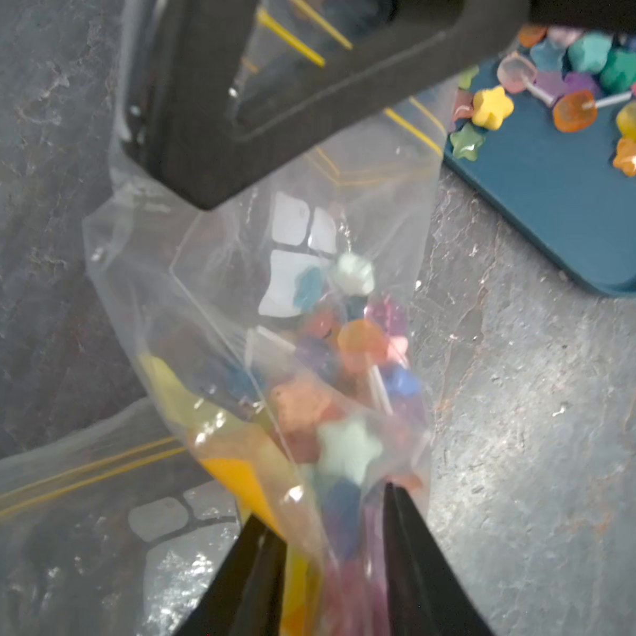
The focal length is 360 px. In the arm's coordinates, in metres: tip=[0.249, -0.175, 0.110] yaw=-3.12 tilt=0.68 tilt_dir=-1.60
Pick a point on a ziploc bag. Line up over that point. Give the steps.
Ziploc bag: at (75, 537)
Going straight down, the gripper lands at: (326, 448)
Offset right in the picture ~ -0.129 m
Offset up in the picture ~ -0.039 m
Picture right, in the arm's axes = (cos(yaw), sin(yaw)) = (cos(-3.12), sin(-3.12)) = (-1.000, -0.022)
Picture up, in the arm's axes = (-sin(yaw), cos(yaw)) = (0.022, -1.000)
Move = offset right * picture right + offset up * picture up = -0.129 * (-1.000, -0.022) + (-0.039) * (0.022, -1.000) = (0.128, 0.042) m
New position = tip + move = (0.249, -0.175) + (0.128, 0.042) = (0.377, -0.133) m
Distance to move = sqrt(0.128**2 + 0.042**2) = 0.135 m
Lined up before the move (within 0.02 m)? 0.135 >= 0.02, so no
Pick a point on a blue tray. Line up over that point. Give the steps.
Blue tray: at (612, 226)
Going straight down, the gripper lands at: (326, 448)
Offset right in the picture ~ 0.174 m
Offset up in the picture ~ 0.119 m
Picture right, in the arm's axes = (cos(yaw), sin(yaw)) = (cos(-3.12), sin(-3.12)) = (-1.000, -0.022)
Picture up, in the arm's axes = (-sin(yaw), cos(yaw)) = (0.022, -1.000)
Move = offset right * picture right + offset up * picture up = 0.174 * (-1.000, -0.022) + 0.119 * (0.022, -1.000) = (-0.171, -0.123) m
New position = tip + move = (0.249, -0.175) + (-0.171, -0.123) = (0.078, -0.298) m
Distance to move = sqrt((-0.171)**2 + (-0.123)**2) = 0.211 m
Lined up before the move (within 0.02 m)? 0.211 >= 0.02, so no
